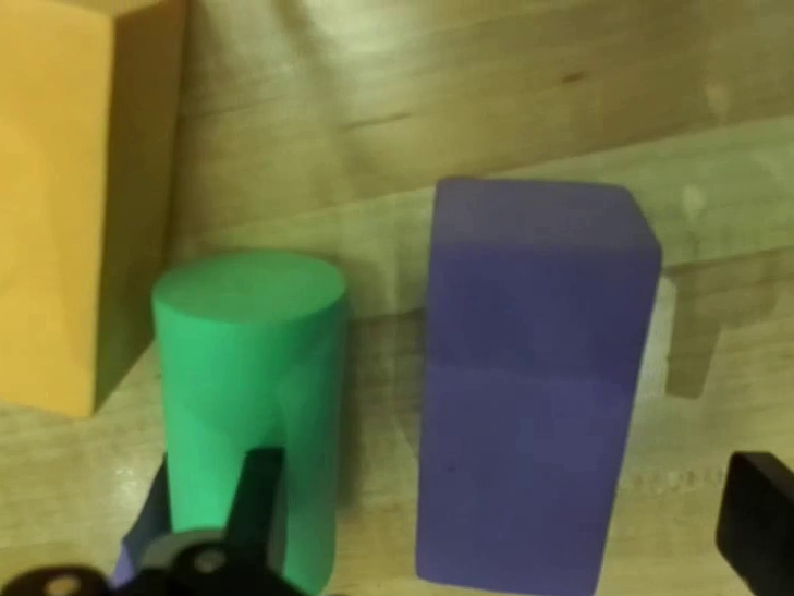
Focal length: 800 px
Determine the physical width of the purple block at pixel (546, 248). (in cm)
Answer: 3.5
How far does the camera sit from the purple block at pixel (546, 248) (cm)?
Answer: 12.5
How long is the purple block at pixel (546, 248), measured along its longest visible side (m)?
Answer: 0.079
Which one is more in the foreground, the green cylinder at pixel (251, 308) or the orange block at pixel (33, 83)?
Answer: orange block
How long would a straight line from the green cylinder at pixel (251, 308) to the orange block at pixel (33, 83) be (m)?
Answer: 0.050
